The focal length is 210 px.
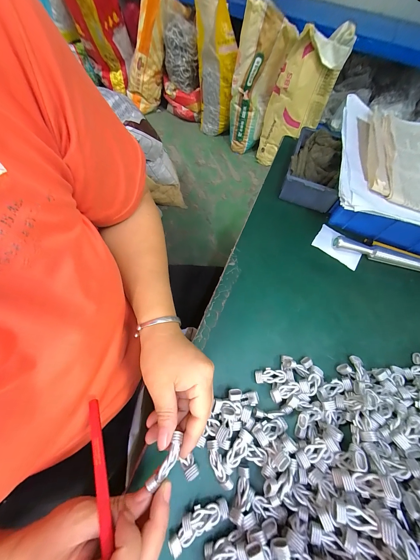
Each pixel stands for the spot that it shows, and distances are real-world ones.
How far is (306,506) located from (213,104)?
6.847 feet

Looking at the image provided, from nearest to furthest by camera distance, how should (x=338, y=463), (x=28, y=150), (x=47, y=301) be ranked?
(x=28, y=150)
(x=47, y=301)
(x=338, y=463)

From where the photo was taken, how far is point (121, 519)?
157 millimetres

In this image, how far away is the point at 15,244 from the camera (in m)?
0.120

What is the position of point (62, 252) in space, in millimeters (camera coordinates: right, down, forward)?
(-104, -19, 152)

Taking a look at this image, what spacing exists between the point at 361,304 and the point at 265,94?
140.9 cm

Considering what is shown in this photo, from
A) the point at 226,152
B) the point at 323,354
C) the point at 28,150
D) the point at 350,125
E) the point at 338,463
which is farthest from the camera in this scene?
the point at 226,152

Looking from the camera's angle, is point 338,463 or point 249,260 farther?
point 249,260

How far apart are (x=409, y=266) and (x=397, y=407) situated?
224 mm

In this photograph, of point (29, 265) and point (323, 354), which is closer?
point (29, 265)

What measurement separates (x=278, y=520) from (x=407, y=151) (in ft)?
1.614

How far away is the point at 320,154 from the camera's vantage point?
353mm

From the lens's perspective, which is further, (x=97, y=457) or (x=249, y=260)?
(x=249, y=260)

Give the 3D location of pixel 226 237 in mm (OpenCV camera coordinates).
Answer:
(92, -237, 1207)

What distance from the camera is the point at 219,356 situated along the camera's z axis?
0.285 m

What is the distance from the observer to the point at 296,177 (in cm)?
34.1

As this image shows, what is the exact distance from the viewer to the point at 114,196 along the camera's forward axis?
0.693ft

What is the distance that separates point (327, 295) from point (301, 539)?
0.266m

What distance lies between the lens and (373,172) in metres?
0.281

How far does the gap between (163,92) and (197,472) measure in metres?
2.635

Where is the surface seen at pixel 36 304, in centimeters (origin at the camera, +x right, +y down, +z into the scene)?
(-11.3, 1.6, 14.0)

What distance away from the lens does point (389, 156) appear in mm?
301

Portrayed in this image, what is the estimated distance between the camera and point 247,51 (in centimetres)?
110.7
